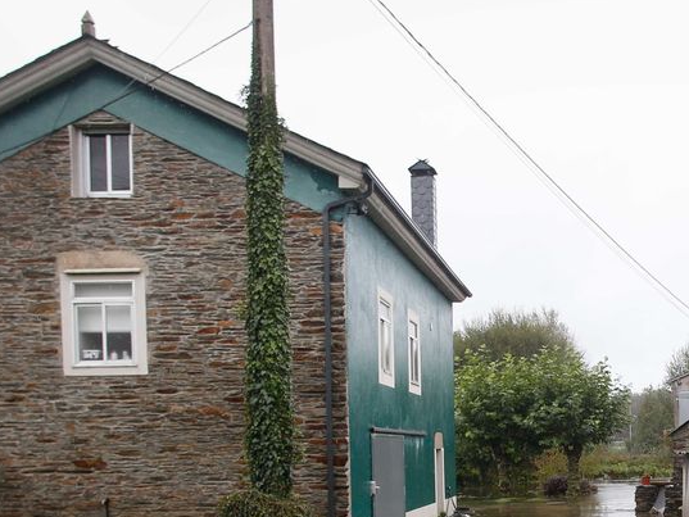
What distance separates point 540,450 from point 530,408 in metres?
1.49

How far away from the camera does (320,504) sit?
1433cm

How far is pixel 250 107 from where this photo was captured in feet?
43.6

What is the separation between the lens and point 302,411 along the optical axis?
14.5 metres

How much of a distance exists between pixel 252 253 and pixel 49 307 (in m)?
3.82

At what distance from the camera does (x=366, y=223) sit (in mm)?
16473

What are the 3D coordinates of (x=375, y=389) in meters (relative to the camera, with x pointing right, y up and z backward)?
(0.48, -2.03, -16.71)

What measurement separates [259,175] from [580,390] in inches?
867

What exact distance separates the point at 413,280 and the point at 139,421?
779 cm

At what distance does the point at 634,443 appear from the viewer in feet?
185

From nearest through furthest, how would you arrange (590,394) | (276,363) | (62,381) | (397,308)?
(276,363)
(62,381)
(397,308)
(590,394)

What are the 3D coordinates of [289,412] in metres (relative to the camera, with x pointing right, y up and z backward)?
(-0.65, -1.83, -12.89)

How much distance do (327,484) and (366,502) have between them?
1.50 meters

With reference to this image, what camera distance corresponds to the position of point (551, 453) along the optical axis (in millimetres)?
33028

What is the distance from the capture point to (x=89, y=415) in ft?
49.4

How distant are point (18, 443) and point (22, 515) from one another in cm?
98

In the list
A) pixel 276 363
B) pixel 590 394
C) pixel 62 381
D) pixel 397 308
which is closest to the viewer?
pixel 276 363

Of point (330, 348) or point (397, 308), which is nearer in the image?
point (330, 348)

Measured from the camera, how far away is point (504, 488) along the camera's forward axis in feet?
111

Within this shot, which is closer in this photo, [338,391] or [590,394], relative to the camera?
[338,391]

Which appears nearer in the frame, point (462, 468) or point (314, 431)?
point (314, 431)

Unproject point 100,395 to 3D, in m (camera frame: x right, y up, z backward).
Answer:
(-3.36, -1.90, -15.08)

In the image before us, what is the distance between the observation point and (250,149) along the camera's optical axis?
13.3 meters
